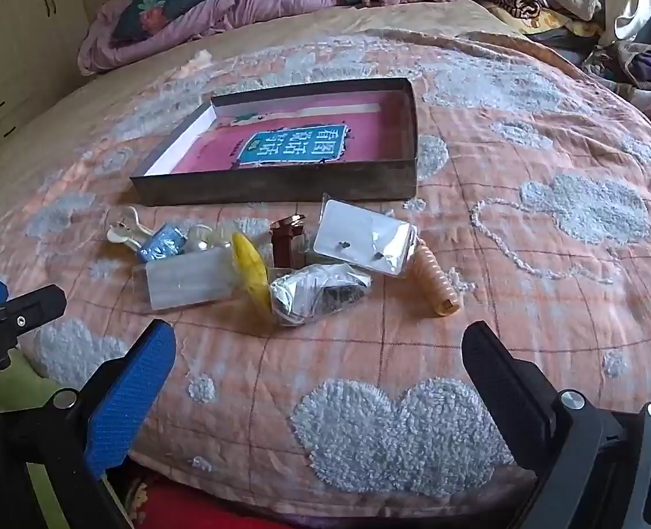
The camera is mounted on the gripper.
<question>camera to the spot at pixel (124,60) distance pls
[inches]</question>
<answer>51.2 in</answer>
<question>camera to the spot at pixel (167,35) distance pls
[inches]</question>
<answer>50.4 in</answer>
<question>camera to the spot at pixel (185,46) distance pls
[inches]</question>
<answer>49.2 in</answer>
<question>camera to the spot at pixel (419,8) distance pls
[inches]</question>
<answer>41.4 in</answer>
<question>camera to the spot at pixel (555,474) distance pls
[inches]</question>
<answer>1.9 in</answer>
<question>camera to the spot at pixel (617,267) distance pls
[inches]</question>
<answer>8.6 in</answer>
